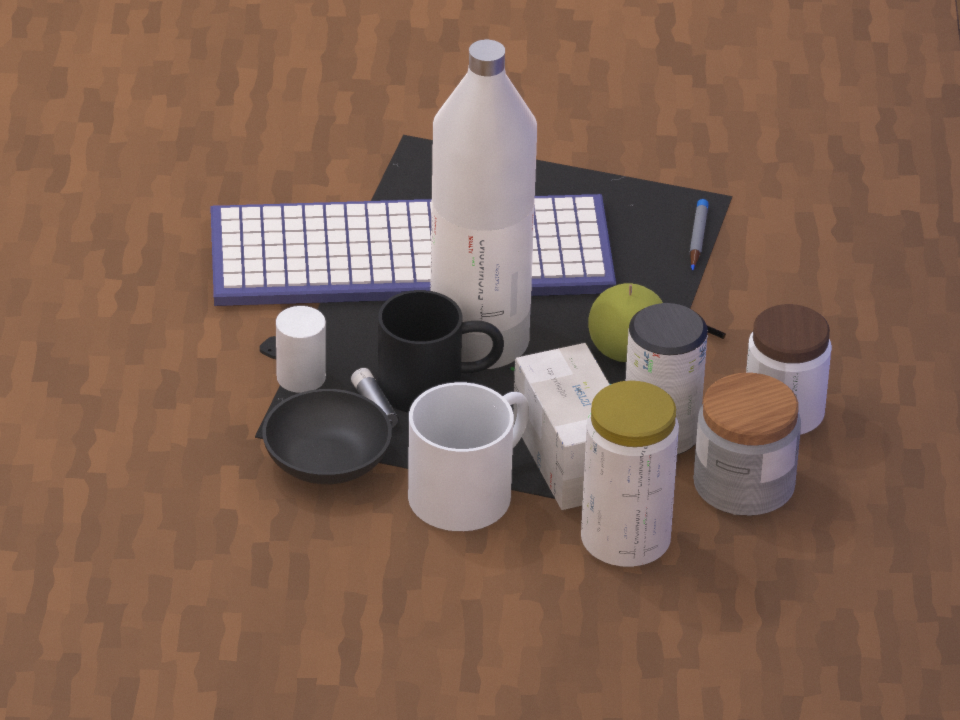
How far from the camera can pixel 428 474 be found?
10.510ft

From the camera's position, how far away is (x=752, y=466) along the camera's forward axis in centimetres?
321.3

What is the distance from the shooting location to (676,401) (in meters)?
3.26

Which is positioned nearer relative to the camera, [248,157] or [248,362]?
[248,362]

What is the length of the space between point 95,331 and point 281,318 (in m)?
0.19

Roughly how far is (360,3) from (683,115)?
35.5 centimetres

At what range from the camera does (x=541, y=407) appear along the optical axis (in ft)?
10.66

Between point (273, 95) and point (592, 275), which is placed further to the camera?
point (273, 95)

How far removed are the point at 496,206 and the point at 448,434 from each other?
0.20 metres

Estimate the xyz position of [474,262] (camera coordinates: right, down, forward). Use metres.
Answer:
(-0.005, -0.083, 3.313)

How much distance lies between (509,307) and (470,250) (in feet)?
0.25

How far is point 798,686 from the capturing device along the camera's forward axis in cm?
310.5

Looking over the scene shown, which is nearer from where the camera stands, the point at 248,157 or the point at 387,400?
the point at 387,400

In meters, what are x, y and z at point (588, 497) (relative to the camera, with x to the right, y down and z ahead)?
(0.089, 0.112, 3.177)

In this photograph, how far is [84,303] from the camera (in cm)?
345.0

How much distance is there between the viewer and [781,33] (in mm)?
3784

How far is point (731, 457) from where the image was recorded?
321.1 centimetres

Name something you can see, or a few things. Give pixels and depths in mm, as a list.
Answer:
- bottle [485, 204]: 3271 mm
- keyboard [385, 250]: 3486 mm
